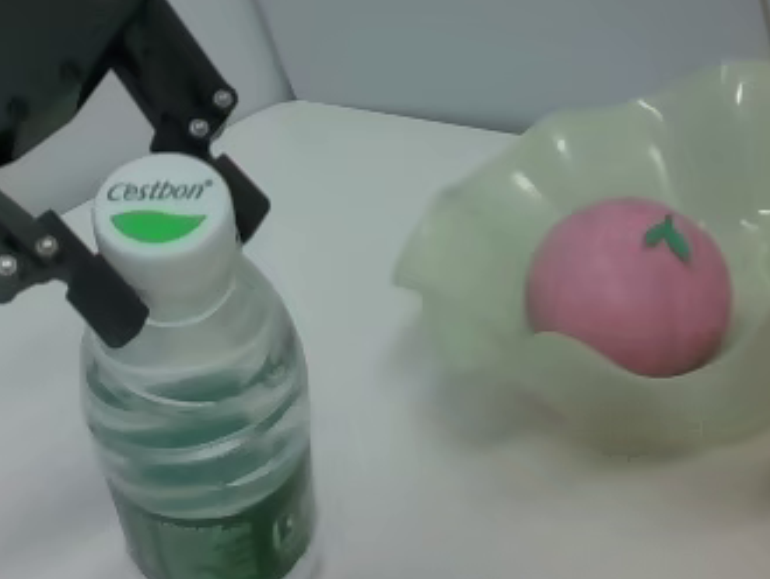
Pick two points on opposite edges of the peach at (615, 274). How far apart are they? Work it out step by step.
Physical span ≈ 6.6 cm
Edge pixels: (542, 242), (730, 325)
Span in pixels = √((730 - 542)² + (325 - 242)²) = 206 px
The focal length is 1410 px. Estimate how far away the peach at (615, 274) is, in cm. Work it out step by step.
Depth = focal length · physical span / span in pixels = 1410 · 6.6 / 206 = 45.2 cm
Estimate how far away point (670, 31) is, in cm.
61.7
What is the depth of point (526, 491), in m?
0.45
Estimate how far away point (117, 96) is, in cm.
89.9
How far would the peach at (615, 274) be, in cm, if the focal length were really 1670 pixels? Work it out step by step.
Depth = focal length · physical span / span in pixels = 1670 · 6.6 / 206 = 53.5 cm
